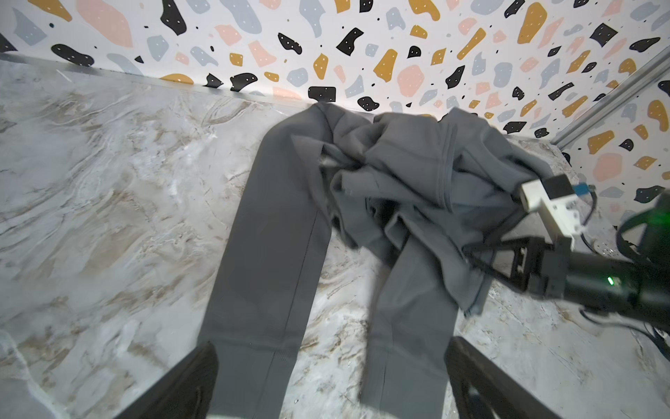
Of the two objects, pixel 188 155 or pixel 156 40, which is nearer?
pixel 188 155

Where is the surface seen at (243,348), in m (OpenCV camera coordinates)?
(-0.088, 0.121, 0.238)

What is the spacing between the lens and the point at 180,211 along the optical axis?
293 mm

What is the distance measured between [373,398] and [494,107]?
613 mm

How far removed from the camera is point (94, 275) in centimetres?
24.1

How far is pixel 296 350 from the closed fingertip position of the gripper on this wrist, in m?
0.178

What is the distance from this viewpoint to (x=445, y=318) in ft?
0.984

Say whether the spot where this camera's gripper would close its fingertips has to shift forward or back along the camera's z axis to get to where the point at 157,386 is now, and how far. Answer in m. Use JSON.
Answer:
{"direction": "back", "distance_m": 0.024}

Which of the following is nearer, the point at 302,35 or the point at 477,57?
the point at 302,35

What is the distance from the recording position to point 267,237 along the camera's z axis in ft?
0.977

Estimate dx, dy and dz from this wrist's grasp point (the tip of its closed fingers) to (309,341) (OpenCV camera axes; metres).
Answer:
(-0.022, 0.074, 0.166)

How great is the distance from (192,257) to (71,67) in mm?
371

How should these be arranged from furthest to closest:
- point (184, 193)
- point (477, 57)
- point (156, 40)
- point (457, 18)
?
point (477, 57)
point (457, 18)
point (156, 40)
point (184, 193)

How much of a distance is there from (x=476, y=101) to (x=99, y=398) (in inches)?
28.69

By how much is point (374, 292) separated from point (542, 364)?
0.248m

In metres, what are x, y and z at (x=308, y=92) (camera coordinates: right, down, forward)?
(-0.043, -0.235, 0.461)

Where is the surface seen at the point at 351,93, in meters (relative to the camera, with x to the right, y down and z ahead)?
(0.042, -0.240, 0.474)

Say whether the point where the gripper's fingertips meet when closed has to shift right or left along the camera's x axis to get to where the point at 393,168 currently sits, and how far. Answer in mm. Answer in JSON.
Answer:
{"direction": "right", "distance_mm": 78}

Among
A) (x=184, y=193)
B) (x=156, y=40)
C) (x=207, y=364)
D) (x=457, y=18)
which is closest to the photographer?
(x=207, y=364)

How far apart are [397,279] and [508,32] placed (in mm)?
461

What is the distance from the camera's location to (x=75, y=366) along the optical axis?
206mm

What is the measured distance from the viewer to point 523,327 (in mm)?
335

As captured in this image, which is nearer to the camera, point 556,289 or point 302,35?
point 556,289

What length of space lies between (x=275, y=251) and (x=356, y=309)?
4.74 inches

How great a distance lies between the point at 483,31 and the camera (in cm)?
40.9

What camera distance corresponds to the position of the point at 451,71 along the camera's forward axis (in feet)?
1.517

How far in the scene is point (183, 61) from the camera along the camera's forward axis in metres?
0.390
